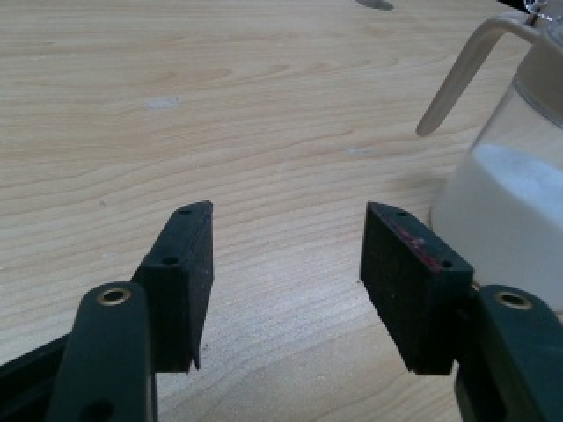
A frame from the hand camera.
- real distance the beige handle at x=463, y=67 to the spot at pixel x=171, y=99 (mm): 167
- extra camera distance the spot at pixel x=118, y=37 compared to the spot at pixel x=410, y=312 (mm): 210
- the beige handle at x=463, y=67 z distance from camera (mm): 196
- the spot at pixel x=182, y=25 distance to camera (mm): 329
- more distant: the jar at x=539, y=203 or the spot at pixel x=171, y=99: spot at pixel x=171, y=99
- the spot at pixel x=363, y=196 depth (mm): 207
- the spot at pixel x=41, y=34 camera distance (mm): 271
